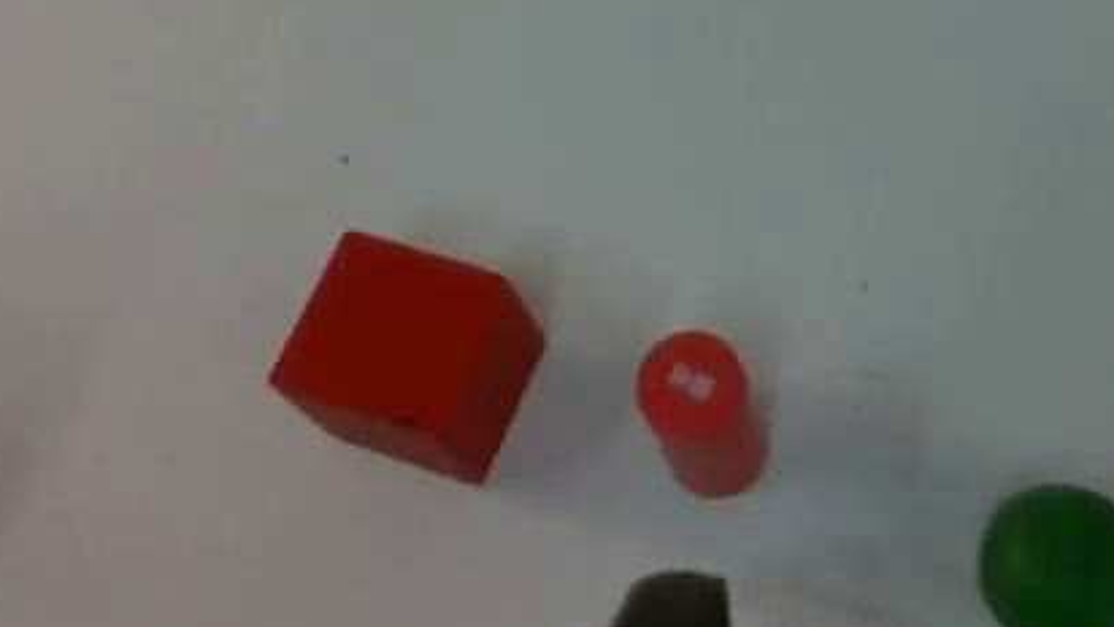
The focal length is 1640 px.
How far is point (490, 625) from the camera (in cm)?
45.5
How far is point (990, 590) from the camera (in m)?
0.425
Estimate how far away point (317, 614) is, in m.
0.460
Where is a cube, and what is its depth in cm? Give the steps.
Pixel: (415, 349)
Endpoints: (307, 305), (516, 399)
Size in the image = √((516 - 307)² + (399 - 305)²) = 229 px
Real size ≈ 6.4 cm
Distance = focal length × real size / size in the image = 1640 × 6.4 / 229 = 45.8 cm
